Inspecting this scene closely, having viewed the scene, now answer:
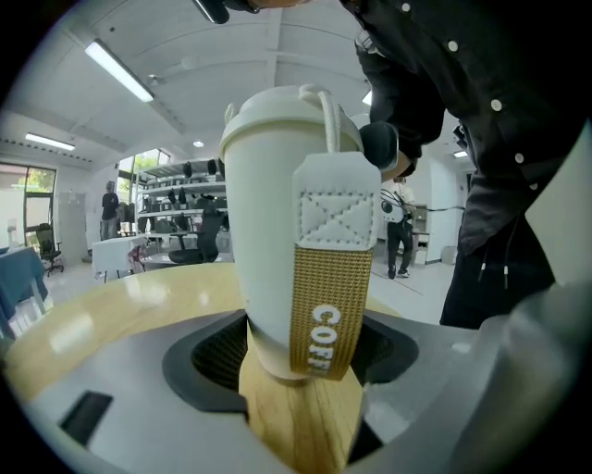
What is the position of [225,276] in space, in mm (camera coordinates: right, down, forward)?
(-171, 94, 317)

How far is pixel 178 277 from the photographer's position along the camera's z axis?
272 millimetres

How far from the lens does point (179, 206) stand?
77.53 inches

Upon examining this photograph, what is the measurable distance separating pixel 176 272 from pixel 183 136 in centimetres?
361.5

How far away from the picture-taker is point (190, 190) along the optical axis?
211.2 centimetres

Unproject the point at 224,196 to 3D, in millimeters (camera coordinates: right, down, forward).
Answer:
(-1302, -760, 2366)

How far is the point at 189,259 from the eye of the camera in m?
1.40

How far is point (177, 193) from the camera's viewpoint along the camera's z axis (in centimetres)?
187.5

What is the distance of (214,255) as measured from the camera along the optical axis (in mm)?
1693

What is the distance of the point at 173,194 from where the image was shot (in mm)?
1825

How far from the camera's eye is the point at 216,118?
6.805 feet
